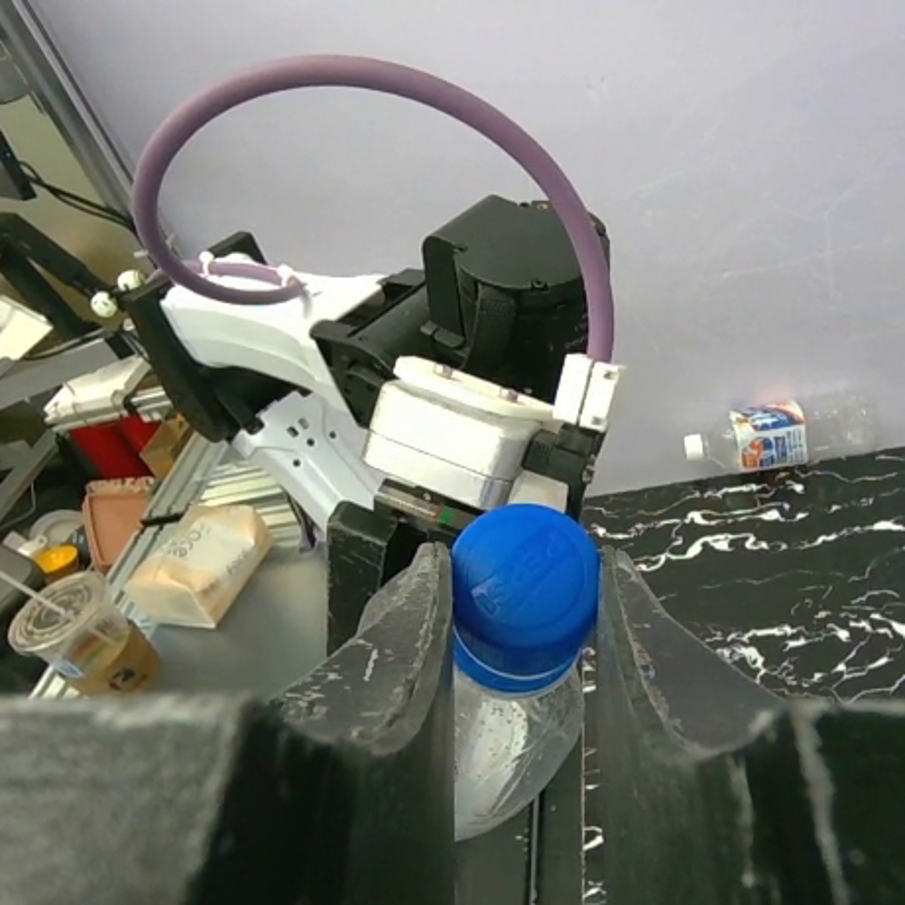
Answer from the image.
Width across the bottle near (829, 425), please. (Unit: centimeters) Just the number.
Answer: 6.7
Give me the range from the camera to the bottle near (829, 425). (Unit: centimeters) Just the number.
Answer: 80.9
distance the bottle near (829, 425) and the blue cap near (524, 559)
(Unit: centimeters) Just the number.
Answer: 73.7
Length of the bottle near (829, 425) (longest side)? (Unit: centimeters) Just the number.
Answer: 20.3
